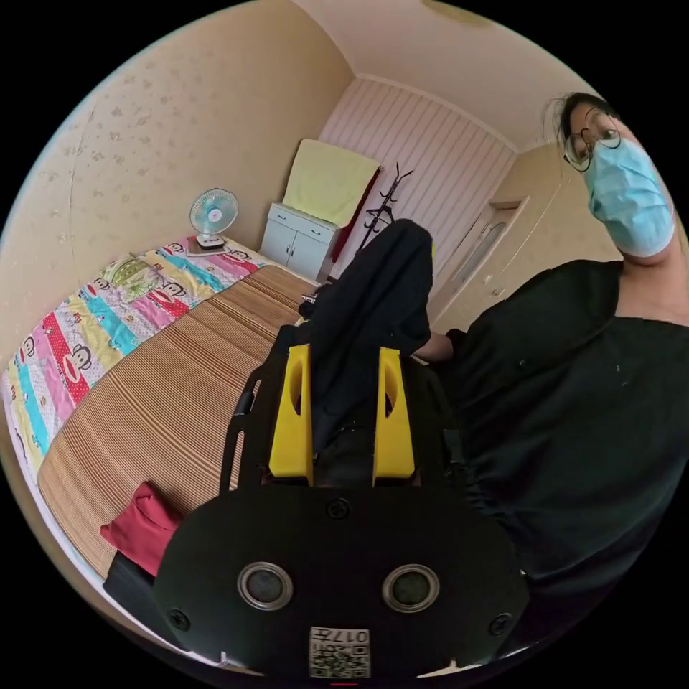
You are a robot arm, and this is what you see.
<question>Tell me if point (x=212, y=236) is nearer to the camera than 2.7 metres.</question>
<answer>yes</answer>
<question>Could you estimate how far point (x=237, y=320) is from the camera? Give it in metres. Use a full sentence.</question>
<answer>The estimated depth of point (x=237, y=320) from the camera is 0.787 metres.</answer>
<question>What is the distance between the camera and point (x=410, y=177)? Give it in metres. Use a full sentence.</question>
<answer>Point (x=410, y=177) is at a depth of 1.579 metres.</answer>
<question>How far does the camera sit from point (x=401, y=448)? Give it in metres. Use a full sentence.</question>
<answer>The camera is separated from point (x=401, y=448) by 0.068 metres.</answer>
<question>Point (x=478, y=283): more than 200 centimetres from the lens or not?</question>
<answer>no</answer>
